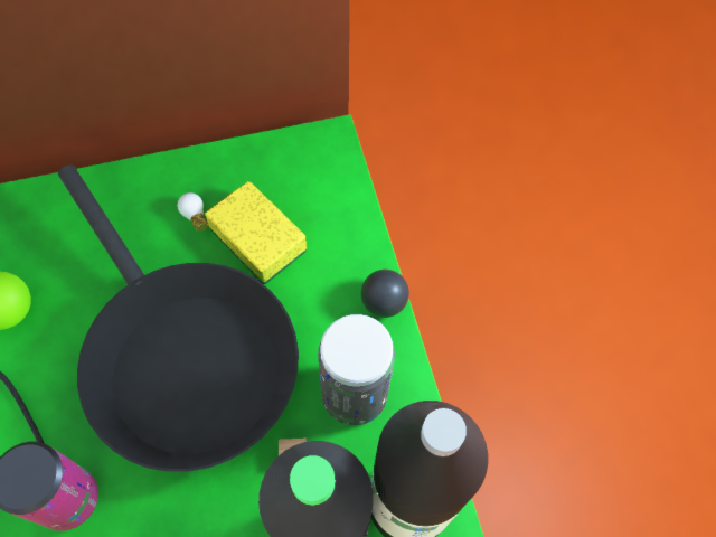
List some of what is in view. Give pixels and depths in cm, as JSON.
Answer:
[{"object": "ball", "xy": [385, 293], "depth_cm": 84.8}, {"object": "bottle", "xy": [426, 469], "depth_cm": 54.5}, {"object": "pan", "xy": [181, 357], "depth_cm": 86.3}, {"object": "can", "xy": [46, 487], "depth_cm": 68.2}]

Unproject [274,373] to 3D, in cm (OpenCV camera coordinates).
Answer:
(-9.5, 12.0, 85.6)

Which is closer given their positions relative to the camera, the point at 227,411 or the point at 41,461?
the point at 41,461

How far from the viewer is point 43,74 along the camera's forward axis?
0.892m

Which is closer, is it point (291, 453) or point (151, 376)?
point (291, 453)

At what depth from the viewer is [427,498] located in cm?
56.2

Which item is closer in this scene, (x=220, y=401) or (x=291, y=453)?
(x=291, y=453)

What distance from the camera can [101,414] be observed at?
0.806m

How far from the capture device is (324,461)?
0.509 meters

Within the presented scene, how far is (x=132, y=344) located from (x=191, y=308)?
7.9 cm

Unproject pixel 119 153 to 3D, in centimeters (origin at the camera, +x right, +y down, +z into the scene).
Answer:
(-33.7, -16.2, 105.7)

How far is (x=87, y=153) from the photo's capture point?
1040mm

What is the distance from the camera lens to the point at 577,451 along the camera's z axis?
4.859 ft

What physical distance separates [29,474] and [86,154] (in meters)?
0.502

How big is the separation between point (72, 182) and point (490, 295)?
3.228 feet

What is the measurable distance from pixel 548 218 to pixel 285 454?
126.5 centimetres

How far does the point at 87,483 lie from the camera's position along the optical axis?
762 millimetres

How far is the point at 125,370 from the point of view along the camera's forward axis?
2.803 feet
